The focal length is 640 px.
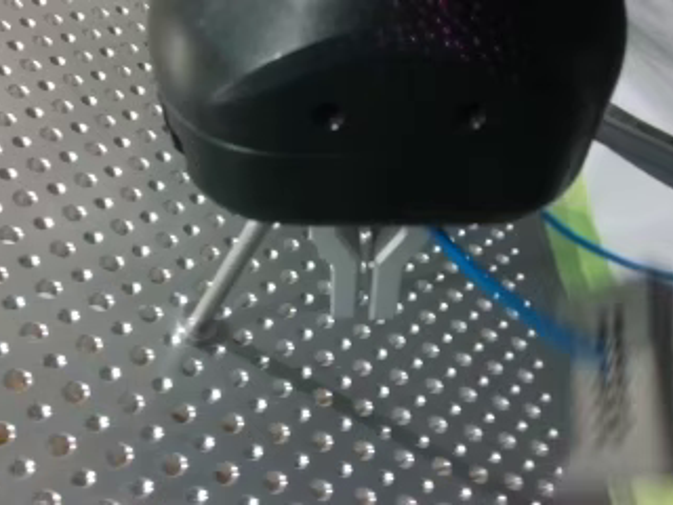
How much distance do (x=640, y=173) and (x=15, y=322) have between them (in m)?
0.49

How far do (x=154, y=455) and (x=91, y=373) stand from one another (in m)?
0.04

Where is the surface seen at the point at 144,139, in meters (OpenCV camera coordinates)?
(-0.096, -0.056, 0.318)

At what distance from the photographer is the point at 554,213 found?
0.45 metres

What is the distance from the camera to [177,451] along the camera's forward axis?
23.5 cm

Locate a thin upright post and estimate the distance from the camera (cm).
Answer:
[221,283], 24.1 cm

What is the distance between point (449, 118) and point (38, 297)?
0.21 meters

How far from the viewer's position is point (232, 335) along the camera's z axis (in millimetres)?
274

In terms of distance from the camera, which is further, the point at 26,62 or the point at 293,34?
the point at 26,62

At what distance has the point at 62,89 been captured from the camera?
30.9cm

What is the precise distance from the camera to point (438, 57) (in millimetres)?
73

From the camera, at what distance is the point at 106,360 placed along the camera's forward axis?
0.793 ft

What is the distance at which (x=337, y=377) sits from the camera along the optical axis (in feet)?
0.95

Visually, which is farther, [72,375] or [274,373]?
[274,373]

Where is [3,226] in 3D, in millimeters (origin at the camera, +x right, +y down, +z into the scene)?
(-134, -11, 254)

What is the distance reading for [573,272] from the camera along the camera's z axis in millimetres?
420

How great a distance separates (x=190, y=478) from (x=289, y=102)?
191 millimetres

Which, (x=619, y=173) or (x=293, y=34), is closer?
(x=293, y=34)
